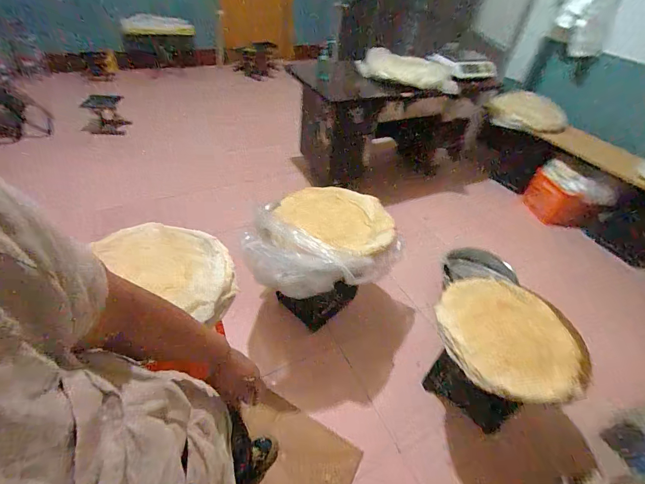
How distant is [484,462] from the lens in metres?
1.233

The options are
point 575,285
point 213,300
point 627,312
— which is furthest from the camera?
point 575,285

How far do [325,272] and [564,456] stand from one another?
103.2cm

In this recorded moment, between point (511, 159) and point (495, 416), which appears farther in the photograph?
point (511, 159)

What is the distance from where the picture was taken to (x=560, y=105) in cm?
210.7

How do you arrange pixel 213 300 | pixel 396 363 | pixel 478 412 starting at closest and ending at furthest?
pixel 213 300 → pixel 478 412 → pixel 396 363

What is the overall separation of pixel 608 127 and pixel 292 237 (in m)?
2.072

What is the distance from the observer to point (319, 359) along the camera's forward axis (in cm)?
165.6

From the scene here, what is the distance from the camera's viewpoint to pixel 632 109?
1.850 meters

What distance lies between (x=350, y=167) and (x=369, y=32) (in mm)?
1203

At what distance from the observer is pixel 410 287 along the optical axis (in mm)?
2111

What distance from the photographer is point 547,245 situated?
241.1 centimetres

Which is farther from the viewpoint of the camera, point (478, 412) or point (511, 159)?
point (511, 159)

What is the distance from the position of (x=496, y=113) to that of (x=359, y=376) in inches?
82.11

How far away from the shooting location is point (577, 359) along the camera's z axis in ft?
3.538

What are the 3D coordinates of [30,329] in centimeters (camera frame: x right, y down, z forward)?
(-16.9, 5.1, 19.0)

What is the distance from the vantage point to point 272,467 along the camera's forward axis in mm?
1213

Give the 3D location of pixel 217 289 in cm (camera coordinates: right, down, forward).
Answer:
(-33.6, 15.1, 105.1)

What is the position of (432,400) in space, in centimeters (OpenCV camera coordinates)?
(48.2, 69.2, 144.2)

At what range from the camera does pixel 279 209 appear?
1.524 meters

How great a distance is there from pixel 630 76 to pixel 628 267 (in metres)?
1.088

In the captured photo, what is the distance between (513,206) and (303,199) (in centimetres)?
184.9

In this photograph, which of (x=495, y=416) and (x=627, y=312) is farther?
(x=627, y=312)
